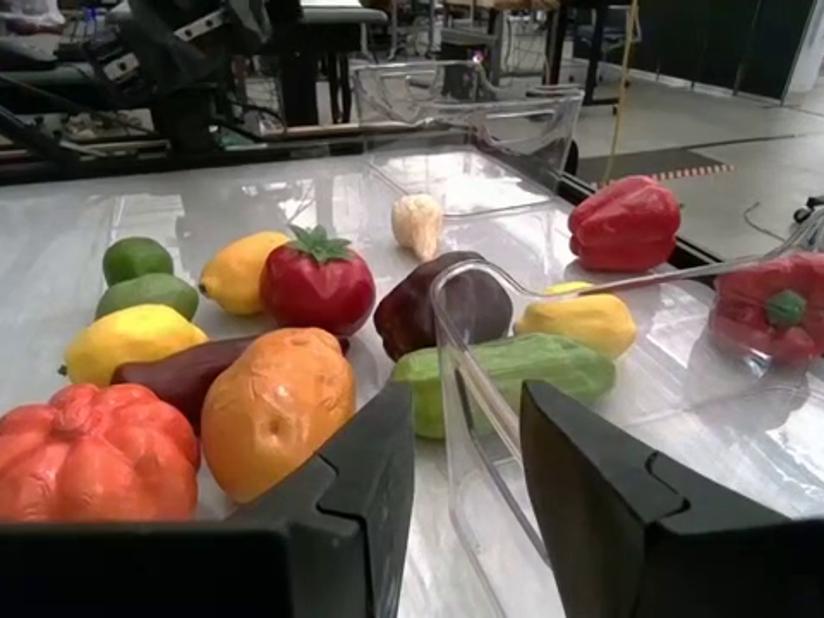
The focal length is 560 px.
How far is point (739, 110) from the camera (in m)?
4.925
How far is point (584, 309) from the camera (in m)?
0.331
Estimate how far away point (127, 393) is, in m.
0.227
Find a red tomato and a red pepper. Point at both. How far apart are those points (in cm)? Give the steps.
Red tomato: at (316, 289), depth: about 32.2 cm
Red pepper: at (625, 220), depth: about 42.3 cm
Gap across the image: about 22.6 cm
Depth gap = 42.3 - 32.2 = 10.1 cm
Distance = sqrt(gap across the image^2 + depth gap^2) = sqrt(22.6^2 + 10.1^2) = 24.8 cm
